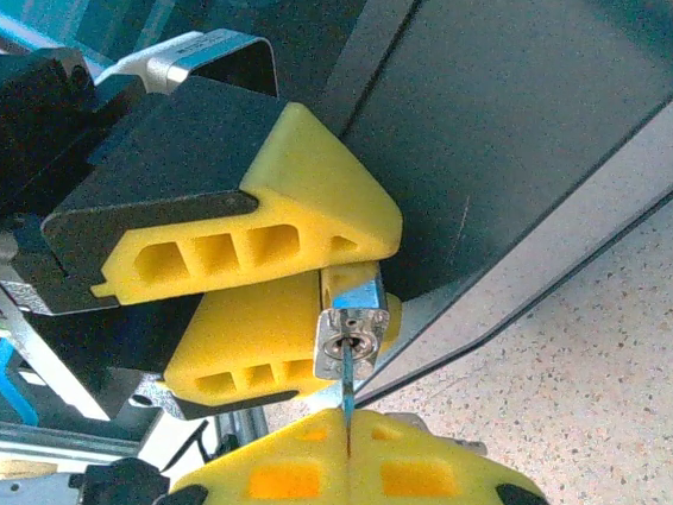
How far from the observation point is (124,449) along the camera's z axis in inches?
28.36

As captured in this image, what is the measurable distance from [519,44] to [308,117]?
4.7 cm

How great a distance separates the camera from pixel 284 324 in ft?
0.412

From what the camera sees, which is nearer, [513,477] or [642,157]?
[513,477]

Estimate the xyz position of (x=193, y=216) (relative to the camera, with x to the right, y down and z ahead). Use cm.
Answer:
(-2.6, -0.7, 8.6)

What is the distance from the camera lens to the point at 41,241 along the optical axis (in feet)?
0.282

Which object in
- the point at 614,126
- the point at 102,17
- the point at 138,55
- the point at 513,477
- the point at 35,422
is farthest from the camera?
the point at 35,422

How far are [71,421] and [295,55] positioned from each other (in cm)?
60.8

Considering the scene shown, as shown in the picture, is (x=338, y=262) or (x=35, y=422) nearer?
(x=338, y=262)

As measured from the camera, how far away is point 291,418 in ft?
1.427

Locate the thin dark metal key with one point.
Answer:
(348, 399)

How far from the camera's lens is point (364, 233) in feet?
0.322

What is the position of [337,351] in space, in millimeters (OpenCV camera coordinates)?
(0, 23, 109)

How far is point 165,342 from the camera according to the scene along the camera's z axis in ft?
0.413

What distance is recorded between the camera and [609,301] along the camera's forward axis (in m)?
0.239

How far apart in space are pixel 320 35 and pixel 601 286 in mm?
446

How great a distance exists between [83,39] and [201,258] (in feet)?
1.670

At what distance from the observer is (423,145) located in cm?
11.2
